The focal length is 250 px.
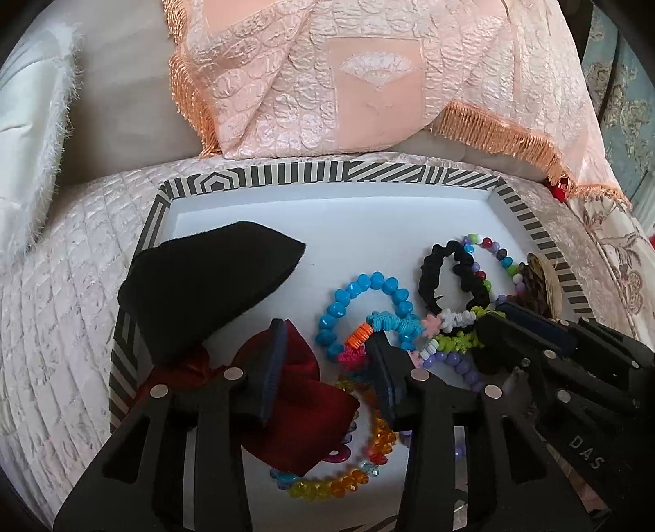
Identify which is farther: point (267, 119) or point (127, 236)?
point (267, 119)

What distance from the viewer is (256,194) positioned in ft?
0.564

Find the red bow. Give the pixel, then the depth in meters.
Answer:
[303,393], 0.084 meters

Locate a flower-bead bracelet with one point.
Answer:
(409, 323)

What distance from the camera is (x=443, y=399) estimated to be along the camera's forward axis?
0.062 m

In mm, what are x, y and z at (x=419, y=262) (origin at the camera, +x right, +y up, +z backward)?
(63, 5, -160)

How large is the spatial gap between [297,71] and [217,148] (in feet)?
0.400

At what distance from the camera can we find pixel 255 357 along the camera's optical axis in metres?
0.084

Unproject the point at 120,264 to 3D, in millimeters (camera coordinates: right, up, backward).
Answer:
(-152, 4, -143)

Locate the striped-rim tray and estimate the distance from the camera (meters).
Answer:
[328, 174], 0.172 meters

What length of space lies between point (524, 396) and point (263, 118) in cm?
30.0

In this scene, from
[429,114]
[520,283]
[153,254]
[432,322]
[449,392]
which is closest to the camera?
[449,392]

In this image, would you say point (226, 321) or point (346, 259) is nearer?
point (226, 321)

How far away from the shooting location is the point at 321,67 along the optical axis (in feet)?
0.598

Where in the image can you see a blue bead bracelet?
(360, 287)

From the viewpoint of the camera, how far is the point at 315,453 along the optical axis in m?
0.067

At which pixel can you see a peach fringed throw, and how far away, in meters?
[369, 82], 0.190 meters

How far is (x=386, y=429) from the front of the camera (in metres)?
0.097

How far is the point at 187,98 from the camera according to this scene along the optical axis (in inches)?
6.70

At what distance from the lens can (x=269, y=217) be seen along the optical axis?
172mm

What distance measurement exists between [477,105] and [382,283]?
240mm

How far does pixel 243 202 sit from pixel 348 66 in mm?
163
